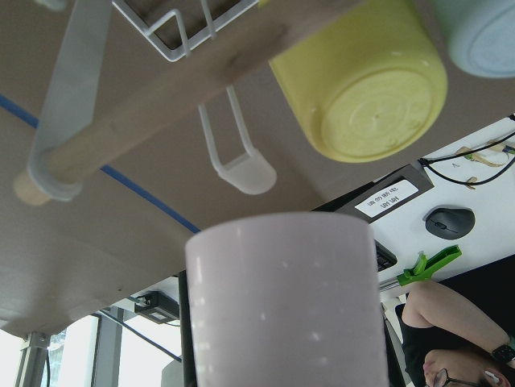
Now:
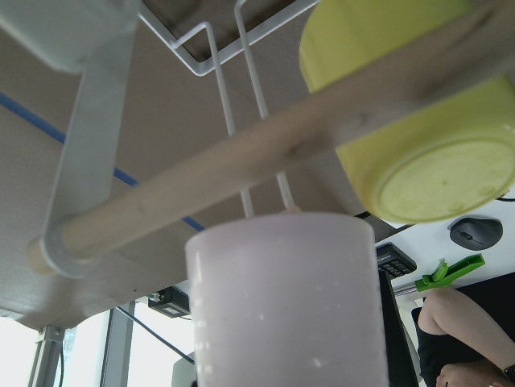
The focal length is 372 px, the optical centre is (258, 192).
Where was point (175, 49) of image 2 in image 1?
[148, 36]
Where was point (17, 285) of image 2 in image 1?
[1, 289]
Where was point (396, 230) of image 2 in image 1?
[371, 218]
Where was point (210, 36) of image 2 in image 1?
[179, 22]
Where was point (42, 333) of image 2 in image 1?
[27, 340]
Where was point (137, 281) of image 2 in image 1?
[121, 280]
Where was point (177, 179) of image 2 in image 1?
[142, 97]
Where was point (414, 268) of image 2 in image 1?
[395, 261]
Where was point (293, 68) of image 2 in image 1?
hidden
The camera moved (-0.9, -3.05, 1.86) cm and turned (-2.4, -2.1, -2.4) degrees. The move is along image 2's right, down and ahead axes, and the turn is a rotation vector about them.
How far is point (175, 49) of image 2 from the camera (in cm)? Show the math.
Match in image 1: (148, 36)
Lens distortion: small
With the camera's turn undone = (148, 36) rotated by (2.4, 2.1, 2.4) degrees = (168, 15)
Parallax in y = 15 - 49 = -34 px
Pixels from centre = 15 - 192 = -177 px
Depth = (focal length × move down - pixels from centre × move ahead) / parallax = (372 × (-3.05) - (-177) × 1.86) / (-34) = (-1134.6 - (-329.22)) / (-34) = -805.38 / (-34) = 23.7 cm
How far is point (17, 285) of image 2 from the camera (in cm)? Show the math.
Match in image 1: (1, 289)
Lens distortion: small
With the camera's turn undone = (1, 289) rotated by (2.4, 2.1, 2.4) degrees = (20, 260)
Parallax in y = 260 - 285 = -25 px
Pixels from centre = 260 - 192 = 68 px
Depth = (focal length × move down - pixels from centre × move ahead) / parallax = (372 × (-3.05) - 68 × 1.86) / (-25) = (-1134.6 - 126.48) / (-25) = -1261.08 / (-25) = 50.4 cm
